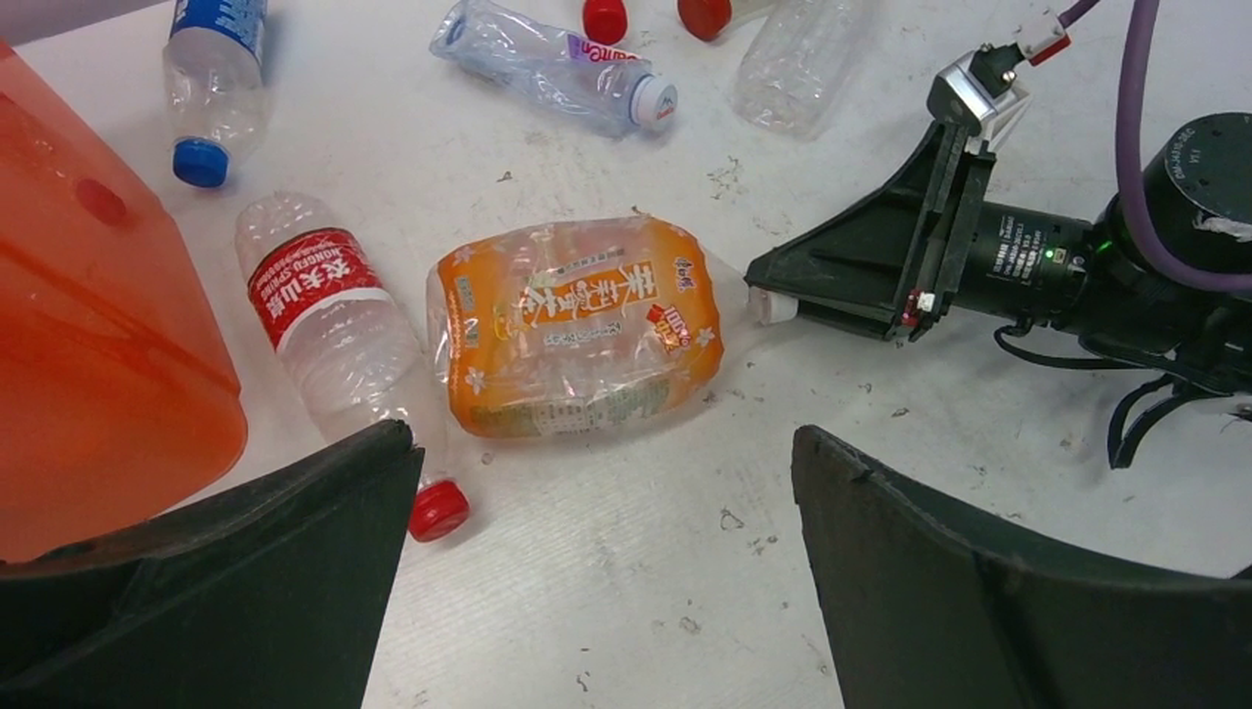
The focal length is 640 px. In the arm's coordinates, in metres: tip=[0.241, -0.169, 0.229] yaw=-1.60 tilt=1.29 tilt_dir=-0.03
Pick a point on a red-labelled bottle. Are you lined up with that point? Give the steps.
Red-labelled bottle: pixel (331, 318)
Going straight down, the gripper lands at: (610, 551)
Offset right in the image ≈ -0.154 m
Offset up in the image ≈ 0.115 m
Image right, in the arm's axes = (cos(yaw), sin(yaw)) = (cos(-1.60), sin(-1.60)) = (-0.029, -1.000)
Image up, in the arm's axes = (-sin(yaw), cos(yaw)) = (1.000, -0.029)
Move = offset right · image right + offset up · image up = -0.154 · (-0.029, -1.000) + 0.115 · (1.000, -0.029) = (0.119, 0.151) m
Goal = tip + move = (0.241, -0.169) + (0.119, 0.151) = (0.360, -0.018) m
Length of the move = √(0.119² + 0.151²) = 0.192 m
Lined up (within 0.02 m)? 0.192 ≥ 0.02, so no
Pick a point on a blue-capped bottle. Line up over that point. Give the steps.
Blue-capped bottle: pixel (214, 59)
Going straight down, the gripper lands at: (610, 551)
Offset right in the image ≈ -0.275 m
Offset up in the image ≈ 0.311 m
Image right, in the arm's axes = (cos(yaw), sin(yaw)) = (cos(-1.60), sin(-1.60)) = (-0.029, -1.000)
Image up, in the arm's axes = (-sin(yaw), cos(yaw)) = (1.000, -0.029)
Move = offset right · image right + offset up · image up = -0.275 · (-0.029, -1.000) + 0.311 · (1.000, -0.029) = (0.319, 0.266) m
Goal = tip + move = (0.241, -0.169) + (0.319, 0.266) = (0.560, 0.097) m
Length of the move = √(0.319² + 0.266²) = 0.415 m
Already lined up (within 0.02 m)? 0.415 ≥ 0.02, so no
